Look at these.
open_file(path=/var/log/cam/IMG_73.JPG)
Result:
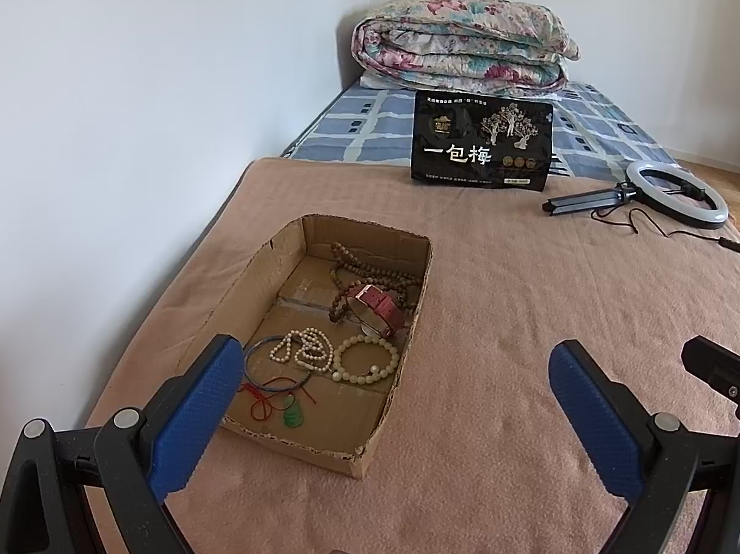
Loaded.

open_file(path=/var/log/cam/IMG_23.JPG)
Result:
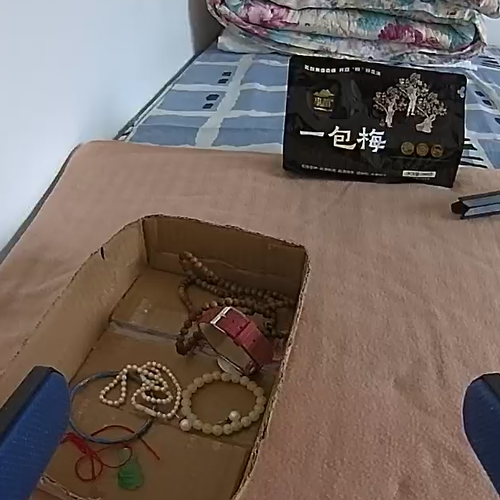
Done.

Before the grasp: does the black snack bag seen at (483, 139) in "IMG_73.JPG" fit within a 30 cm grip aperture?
yes
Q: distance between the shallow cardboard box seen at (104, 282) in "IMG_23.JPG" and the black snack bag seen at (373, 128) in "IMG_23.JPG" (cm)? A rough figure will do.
That's roughly 38 cm.
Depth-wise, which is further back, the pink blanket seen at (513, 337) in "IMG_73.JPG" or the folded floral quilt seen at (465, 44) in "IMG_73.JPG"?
The more distant is the folded floral quilt.
